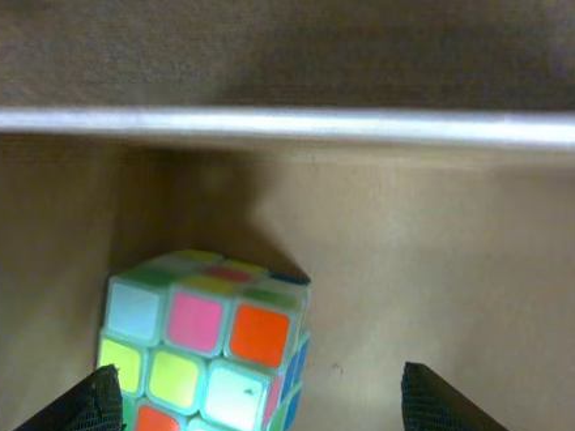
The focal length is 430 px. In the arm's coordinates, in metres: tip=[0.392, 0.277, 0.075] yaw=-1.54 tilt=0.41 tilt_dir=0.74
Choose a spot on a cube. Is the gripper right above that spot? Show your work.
Cube: pixel (214, 372)
Spot straight below the gripper: (274, 346)
Gap right in the image ≈ -0.016 m
Gap up in the image ≈ -0.009 m
Image right, in the arm's axes = (cos(yaw), sin(yaw)) = (cos(-1.54), sin(-1.54)) = (0.031, -1.000)
Image up, in the arm's axes = (-sin(yaw), cos(yaw)) = (1.000, 0.031)
Move = gap right * image right + gap up * image up = -0.016 * (0.031, -1.000) + (-0.009) * (1.000, 0.031) = (-0.009, 0.016) m
Target = tip + move = (0.392, 0.277) + (-0.009, 0.016) = (0.383, 0.293) m
Distance to move = sqrt((-0.009)^2 + 0.016^2) = 0.018 m
Lined up (within 0.02 m)? 0.018 < 0.02, so yes
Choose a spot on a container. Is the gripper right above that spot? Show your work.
Container: pixel (229, 124)
Spot straight below the gripper: (274, 346)
Gap right in the image ≈ 0.002 m
Gap up in the image ≈ 0.056 m
Image right, in the arm's axes = (cos(yaw), sin(yaw)) = (cos(-1.54), sin(-1.54)) = (0.031, -1.000)
Image up, in the arm's axes = (-sin(yaw), cos(yaw)) = (1.000, 0.031)
Move = gap right * image right + gap up * image up = 0.002 * (0.031, -1.000) + 0.056 * (1.000, 0.031) = (0.056, 0.000) m
Target = tip + move = (0.392, 0.277) + (0.056, 0.000) = (0.448, 0.277) m
Distance to move = sqrt(0.056^2 + 0.000^2) = 0.056 m
Lined up (within 0.02 m)? 0.056 >= 0.02, so no
